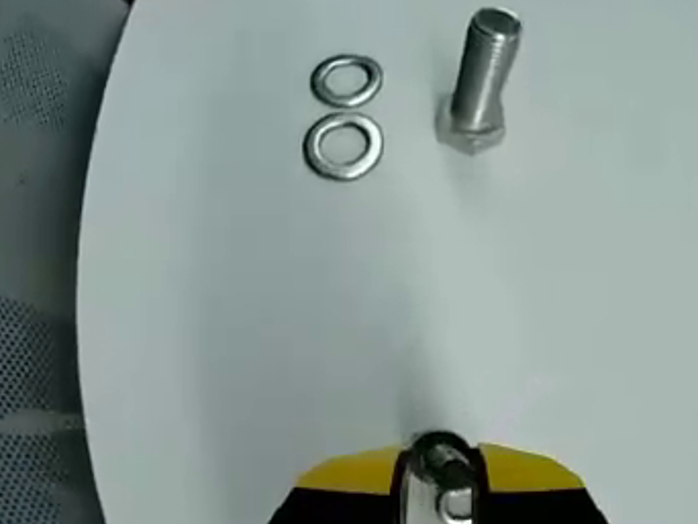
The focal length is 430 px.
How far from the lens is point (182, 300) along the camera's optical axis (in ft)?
0.568

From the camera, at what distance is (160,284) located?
0.177 meters

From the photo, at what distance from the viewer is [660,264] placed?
0.522ft

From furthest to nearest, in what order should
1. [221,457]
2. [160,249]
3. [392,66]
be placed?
[392,66] > [160,249] > [221,457]

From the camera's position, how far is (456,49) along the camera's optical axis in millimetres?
206

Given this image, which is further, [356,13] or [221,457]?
[356,13]

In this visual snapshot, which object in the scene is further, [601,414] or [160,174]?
[160,174]

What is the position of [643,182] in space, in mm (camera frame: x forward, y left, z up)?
(172, -142, 39)

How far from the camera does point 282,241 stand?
0.583 ft

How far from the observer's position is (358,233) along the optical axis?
17.6 centimetres

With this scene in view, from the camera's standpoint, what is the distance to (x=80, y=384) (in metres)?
0.166

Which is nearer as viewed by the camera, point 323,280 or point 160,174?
point 323,280

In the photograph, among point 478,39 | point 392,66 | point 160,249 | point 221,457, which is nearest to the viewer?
point 478,39

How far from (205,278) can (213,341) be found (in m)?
0.027

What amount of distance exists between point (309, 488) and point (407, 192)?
12.8cm

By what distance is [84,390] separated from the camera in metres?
0.165

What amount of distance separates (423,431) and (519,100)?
0.526 ft

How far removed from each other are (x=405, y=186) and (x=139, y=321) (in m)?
0.130

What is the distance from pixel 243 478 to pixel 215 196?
0.391 ft

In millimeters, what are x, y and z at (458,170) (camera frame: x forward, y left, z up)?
(181, -47, 40)

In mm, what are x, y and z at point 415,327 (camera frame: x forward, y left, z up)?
(162, -25, -25)

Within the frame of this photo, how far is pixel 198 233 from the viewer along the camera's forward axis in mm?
182
